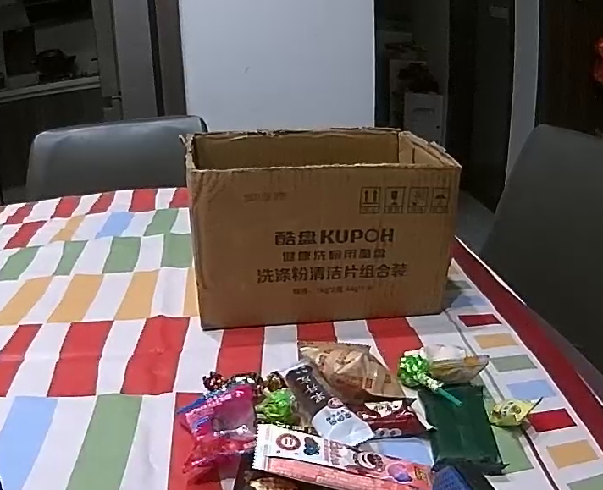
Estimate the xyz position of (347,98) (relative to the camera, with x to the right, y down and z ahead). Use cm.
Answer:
(15.7, -47.0, 162.9)

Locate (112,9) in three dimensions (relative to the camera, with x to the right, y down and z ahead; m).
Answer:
(-0.626, -0.855, 1.625)

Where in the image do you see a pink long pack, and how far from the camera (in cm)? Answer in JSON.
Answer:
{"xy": [340, 465], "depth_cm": 28.0}

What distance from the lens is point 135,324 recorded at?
1.540ft

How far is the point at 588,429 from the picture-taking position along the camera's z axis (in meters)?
0.34

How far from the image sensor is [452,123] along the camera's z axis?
11.945 ft

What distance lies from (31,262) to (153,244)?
0.16 meters

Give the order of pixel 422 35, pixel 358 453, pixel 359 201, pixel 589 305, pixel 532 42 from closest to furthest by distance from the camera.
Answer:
1. pixel 358 453
2. pixel 359 201
3. pixel 589 305
4. pixel 532 42
5. pixel 422 35

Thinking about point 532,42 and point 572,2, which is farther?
point 532,42

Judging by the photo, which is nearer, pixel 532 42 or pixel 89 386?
pixel 89 386

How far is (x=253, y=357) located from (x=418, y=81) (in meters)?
3.77

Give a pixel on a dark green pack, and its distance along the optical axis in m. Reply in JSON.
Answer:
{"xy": [459, 427], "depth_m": 0.335}

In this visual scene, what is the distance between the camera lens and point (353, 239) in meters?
0.45

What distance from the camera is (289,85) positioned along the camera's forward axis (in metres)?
1.58

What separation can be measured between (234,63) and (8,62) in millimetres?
2916

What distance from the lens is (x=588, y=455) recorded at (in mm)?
318

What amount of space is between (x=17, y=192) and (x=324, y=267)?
3.49 m

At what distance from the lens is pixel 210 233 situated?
0.42m

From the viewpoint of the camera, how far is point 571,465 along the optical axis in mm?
310

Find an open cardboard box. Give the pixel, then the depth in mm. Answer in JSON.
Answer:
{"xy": [319, 237], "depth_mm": 439}
